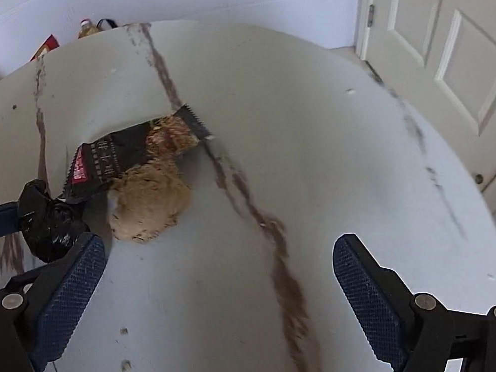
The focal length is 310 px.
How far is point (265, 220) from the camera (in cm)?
15.6
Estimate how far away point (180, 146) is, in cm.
18.2
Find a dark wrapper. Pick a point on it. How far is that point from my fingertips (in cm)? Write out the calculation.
Where the fingertips would meet: at (219, 239), depth ≈ 12.9 cm
Dark wrapper: at (101, 162), depth ≈ 17.5 cm
Forward = object depth − fingertip depth = 17.5 − 12.9 = 4.6 cm
Right of the fingertips ≈ -6.9 cm
Down from the fingertips ≈ -3.1 cm
Straight-line distance = √(forward² + right² + down²) = √(4.6² + (-6.9)² + (-3.1)²) = 8.9 cm
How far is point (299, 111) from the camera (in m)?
0.198
